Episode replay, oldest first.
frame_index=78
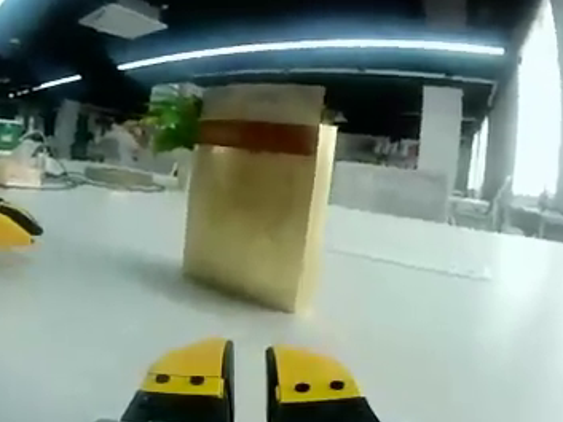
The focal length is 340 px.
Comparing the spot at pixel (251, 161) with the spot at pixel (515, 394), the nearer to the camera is the spot at pixel (515, 394).
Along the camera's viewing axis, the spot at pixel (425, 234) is 28.9 inches out.
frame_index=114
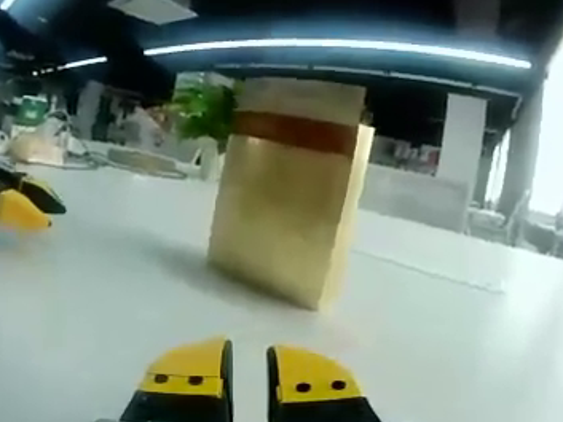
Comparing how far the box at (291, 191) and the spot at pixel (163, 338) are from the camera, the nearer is the spot at pixel (163, 338).
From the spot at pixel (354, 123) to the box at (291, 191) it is 2.9 inches.
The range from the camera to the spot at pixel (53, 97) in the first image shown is 190.0 inches.
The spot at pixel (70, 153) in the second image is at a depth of 34.5 inches.
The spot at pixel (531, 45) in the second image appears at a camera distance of 112.5 inches.
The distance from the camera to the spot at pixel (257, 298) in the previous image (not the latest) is 11.0 inches.
